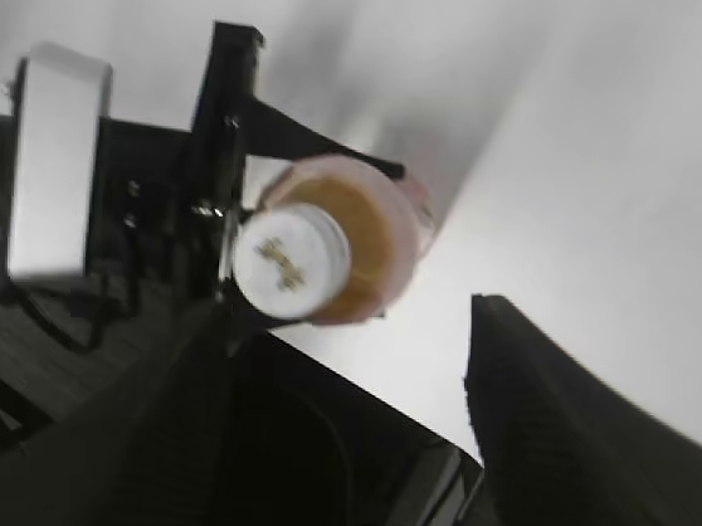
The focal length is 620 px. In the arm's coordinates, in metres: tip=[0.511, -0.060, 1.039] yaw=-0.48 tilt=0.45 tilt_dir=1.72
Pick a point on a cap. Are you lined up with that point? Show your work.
Cap: at (291, 257)
Where the gripper would land: (423, 265)
Offset right in the picture ~ -0.025 m
Offset up in the picture ~ 0.012 m
Picture right, in the arm's axes = (cos(yaw), sin(yaw)) = (cos(-0.48), sin(-0.48)) = (0.887, -0.462)
Picture up, in the arm's axes = (-sin(yaw), cos(yaw)) = (0.462, 0.887)
Move = offset right * picture right + offset up * picture up = -0.025 * (0.887, -0.462) + 0.012 * (0.462, 0.887) = (-0.017, 0.022) m
Goal = tip + move = (0.511, -0.060) + (-0.017, 0.022) = (0.494, -0.038) m
Distance to move = sqrt((-0.017)**2 + 0.022**2) = 0.028 m
Lined up (within 0.02 m)? 0.028 >= 0.02, so no
